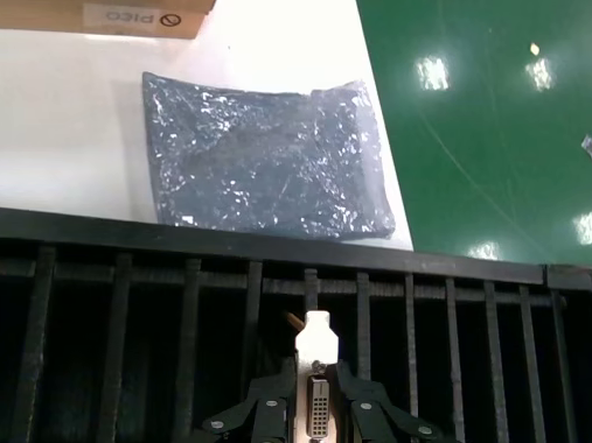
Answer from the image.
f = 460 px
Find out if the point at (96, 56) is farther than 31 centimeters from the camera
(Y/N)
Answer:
Y
